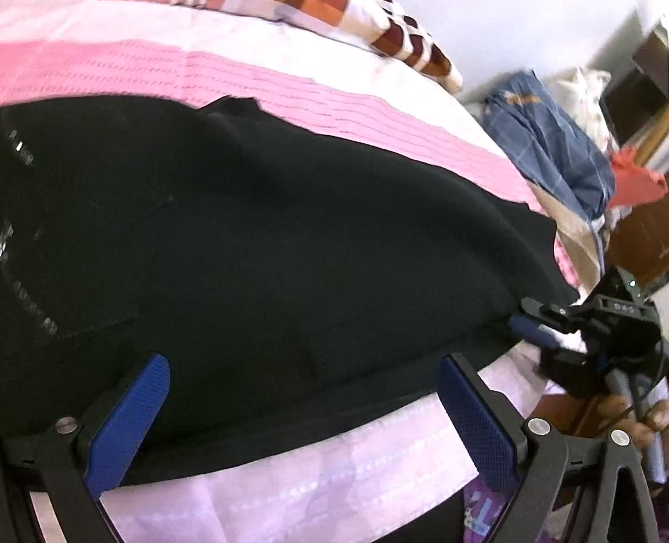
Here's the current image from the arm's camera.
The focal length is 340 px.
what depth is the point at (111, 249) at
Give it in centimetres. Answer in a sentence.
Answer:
Looking through the camera, the point at (111, 249) is about 13.2 cm away.
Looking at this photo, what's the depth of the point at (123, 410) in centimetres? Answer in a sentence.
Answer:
The range from the camera to the point at (123, 410) is 7.1 cm.
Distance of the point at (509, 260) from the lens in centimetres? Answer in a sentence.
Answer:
From the viewpoint of this photo, the point at (509, 260) is 30.6 cm away.
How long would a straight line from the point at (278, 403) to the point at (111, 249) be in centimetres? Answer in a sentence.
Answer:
As the crow flies, the point at (278, 403) to the point at (111, 249) is 10.8 cm.
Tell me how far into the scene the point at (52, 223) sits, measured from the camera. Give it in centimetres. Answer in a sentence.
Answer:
The camera sees the point at (52, 223) at a depth of 11.5 cm.
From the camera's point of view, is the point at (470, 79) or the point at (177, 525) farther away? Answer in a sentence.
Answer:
Given the point at (177, 525) and the point at (470, 79), the farther one from the lens is the point at (470, 79).
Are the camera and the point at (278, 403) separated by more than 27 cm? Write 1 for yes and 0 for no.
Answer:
0
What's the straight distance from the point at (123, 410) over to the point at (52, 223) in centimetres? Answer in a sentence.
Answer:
The estimated distance from the point at (52, 223) to the point at (123, 410) is 10.6 cm.
